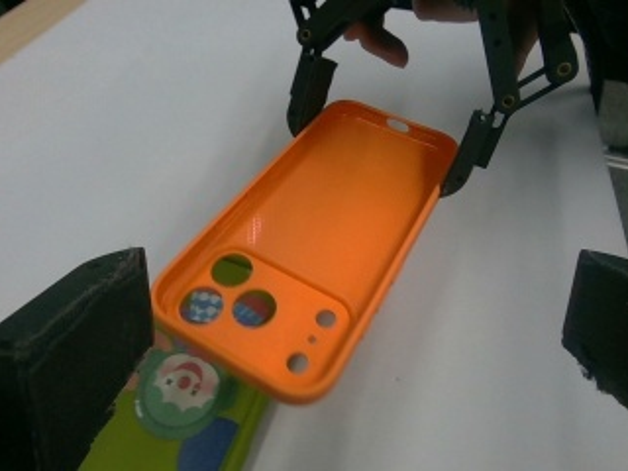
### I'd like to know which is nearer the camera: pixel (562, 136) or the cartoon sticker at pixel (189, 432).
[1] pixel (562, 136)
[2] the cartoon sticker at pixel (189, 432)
2

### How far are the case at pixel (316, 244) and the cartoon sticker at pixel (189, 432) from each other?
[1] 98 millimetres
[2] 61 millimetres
1

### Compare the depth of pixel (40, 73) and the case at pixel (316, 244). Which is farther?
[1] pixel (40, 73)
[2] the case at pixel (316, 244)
1

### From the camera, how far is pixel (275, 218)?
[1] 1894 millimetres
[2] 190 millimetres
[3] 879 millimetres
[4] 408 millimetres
2

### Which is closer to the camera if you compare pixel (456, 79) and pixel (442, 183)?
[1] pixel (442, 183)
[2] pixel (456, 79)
1

